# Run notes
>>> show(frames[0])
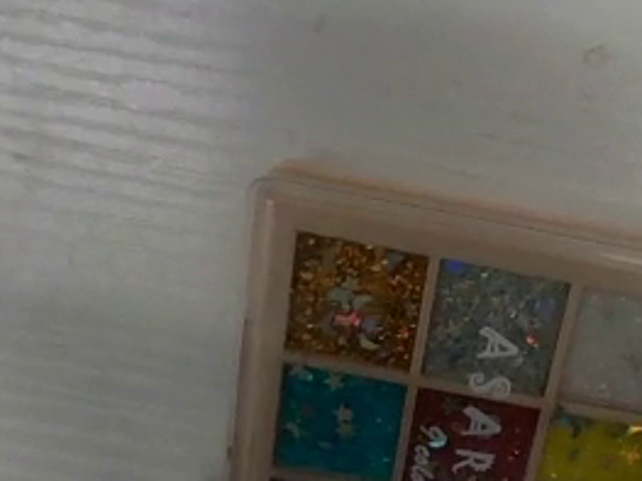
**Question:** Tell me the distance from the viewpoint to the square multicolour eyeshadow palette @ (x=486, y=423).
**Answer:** Around 132 mm.

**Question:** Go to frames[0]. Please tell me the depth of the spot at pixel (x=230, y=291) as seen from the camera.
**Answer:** About 138 mm from the camera.

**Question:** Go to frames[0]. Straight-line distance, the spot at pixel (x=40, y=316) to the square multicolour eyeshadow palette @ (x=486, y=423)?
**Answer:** approx 64 mm

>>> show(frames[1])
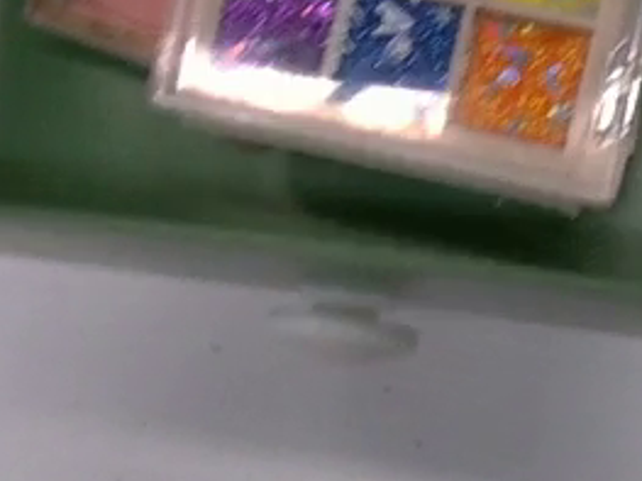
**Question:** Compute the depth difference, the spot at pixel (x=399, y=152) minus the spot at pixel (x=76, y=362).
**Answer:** -203 mm, approximately.

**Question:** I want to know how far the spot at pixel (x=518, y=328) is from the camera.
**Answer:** It's about 304 mm away.

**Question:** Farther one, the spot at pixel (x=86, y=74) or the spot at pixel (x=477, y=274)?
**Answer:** Farther: the spot at pixel (x=86, y=74)

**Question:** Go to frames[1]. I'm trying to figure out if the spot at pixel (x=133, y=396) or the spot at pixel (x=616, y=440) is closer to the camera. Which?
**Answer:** Going with the spot at pixel (x=616, y=440).

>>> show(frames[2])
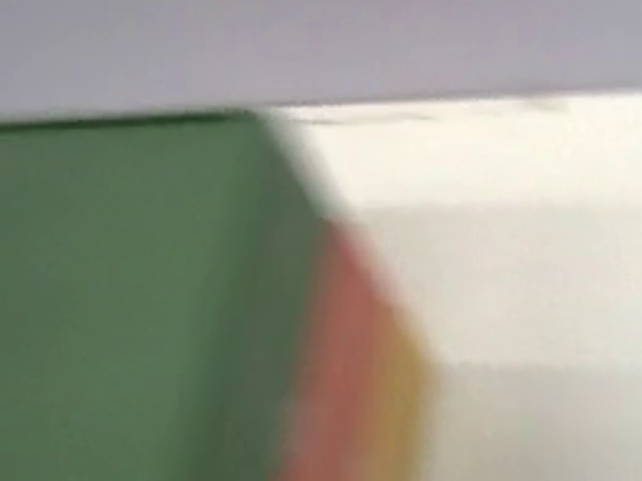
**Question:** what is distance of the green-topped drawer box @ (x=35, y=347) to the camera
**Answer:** Somewhere near 353 mm.

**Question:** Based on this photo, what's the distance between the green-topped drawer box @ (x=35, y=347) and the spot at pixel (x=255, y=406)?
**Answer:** Straight line: 82 mm.

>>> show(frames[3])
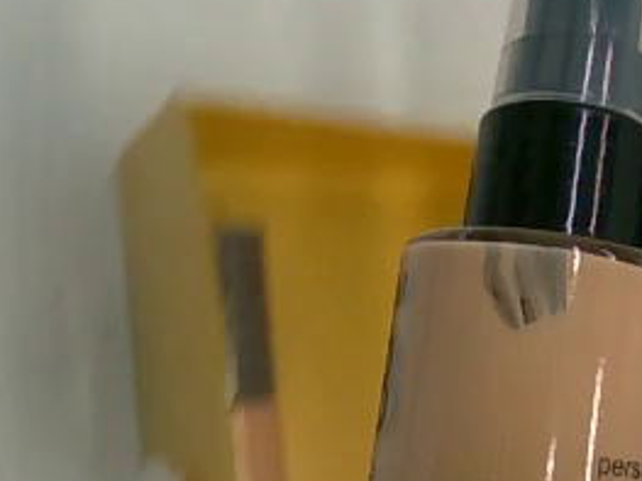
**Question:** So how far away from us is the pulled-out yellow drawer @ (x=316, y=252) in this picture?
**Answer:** Its depth is about 293 mm.

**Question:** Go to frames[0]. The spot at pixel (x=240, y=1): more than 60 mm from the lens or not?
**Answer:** Yep

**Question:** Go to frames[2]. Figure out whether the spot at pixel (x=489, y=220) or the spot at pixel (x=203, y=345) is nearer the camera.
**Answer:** Pretty sure it's the spot at pixel (x=203, y=345).

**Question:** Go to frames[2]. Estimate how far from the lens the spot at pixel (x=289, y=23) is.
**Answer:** That's 624 mm.

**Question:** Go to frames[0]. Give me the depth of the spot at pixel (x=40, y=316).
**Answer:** Around 144 mm.

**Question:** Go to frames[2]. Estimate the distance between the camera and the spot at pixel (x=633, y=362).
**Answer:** The spot at pixel (x=633, y=362) sits about 492 mm away.

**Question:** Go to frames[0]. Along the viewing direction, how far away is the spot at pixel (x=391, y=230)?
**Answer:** 128 mm, roughly.

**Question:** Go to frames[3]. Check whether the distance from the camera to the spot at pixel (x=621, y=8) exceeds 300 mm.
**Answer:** Nope

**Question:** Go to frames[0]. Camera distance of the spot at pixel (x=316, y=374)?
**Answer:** It's about 135 mm away.

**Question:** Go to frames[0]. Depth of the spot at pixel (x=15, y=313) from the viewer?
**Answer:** Its depth is about 144 mm.

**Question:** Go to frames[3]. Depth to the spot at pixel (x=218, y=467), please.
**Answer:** About 227 mm.

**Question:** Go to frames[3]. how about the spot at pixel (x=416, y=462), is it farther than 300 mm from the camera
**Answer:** Nope

